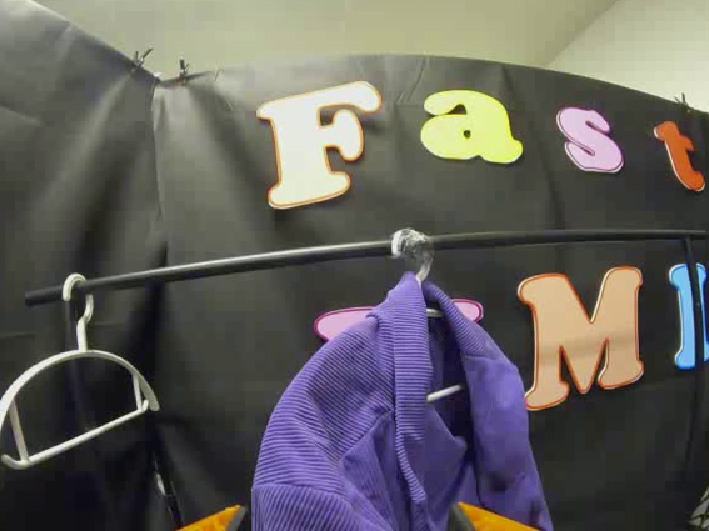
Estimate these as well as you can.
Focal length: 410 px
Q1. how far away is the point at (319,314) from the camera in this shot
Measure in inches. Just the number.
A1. 27.7

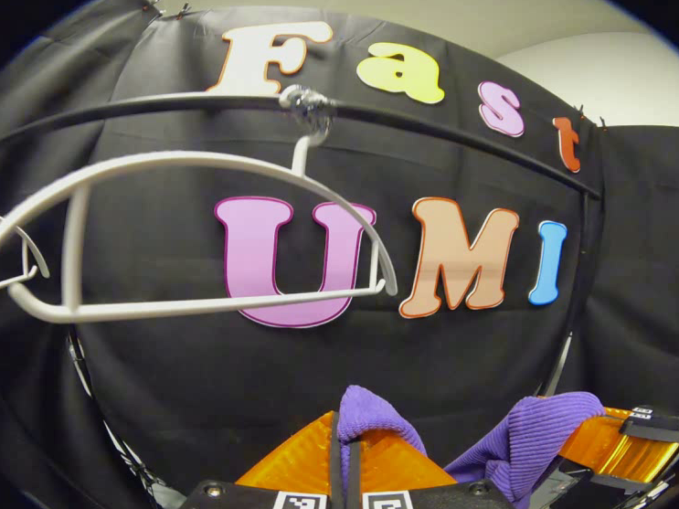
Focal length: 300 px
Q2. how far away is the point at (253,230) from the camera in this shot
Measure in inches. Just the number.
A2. 20.8

